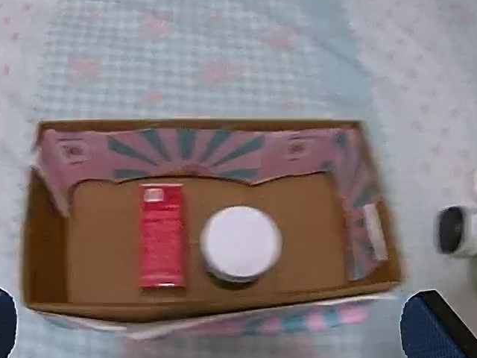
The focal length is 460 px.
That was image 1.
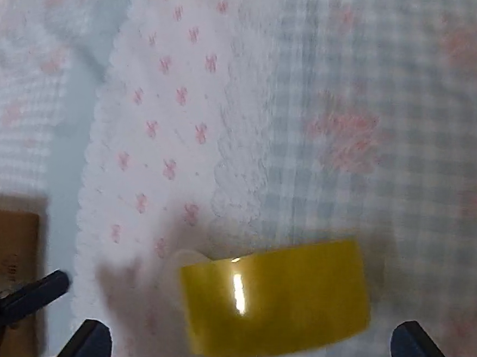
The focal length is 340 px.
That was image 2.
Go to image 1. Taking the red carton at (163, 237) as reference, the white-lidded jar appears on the right side in the photo.
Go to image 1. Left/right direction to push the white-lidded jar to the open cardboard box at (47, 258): left.
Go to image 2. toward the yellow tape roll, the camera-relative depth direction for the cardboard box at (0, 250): closer
